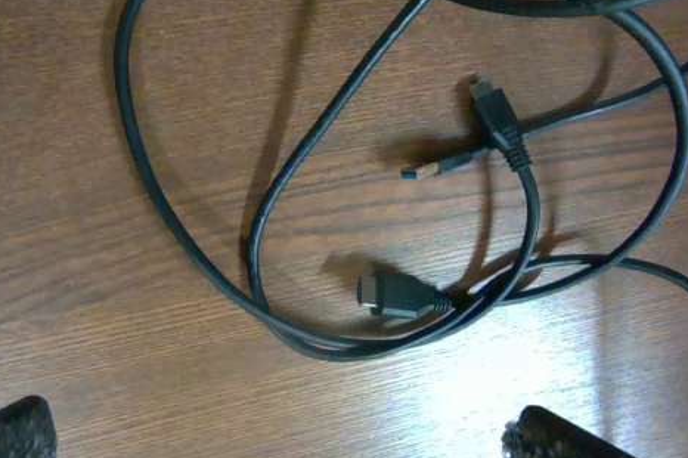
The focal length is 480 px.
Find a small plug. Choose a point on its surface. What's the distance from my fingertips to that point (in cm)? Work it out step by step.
Where the fingertips would meet: at (288, 427), depth ≈ 9.5 cm
Small plug: at (396, 294), depth ≈ 22.2 cm
Ahead = object depth − fingertip depth = 22.2 − 9.5 = 12.7 cm
Right of the fingertips ≈ 4.9 cm
Down from the fingertips ≈ -1.7 cm
Straight-line distance = √(ahead² + right² + down²) = √(12.7² + 4.9² + (-1.7)²) = 13.7 cm
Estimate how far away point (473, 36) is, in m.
0.223
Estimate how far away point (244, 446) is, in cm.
23.7
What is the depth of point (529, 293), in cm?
25.0
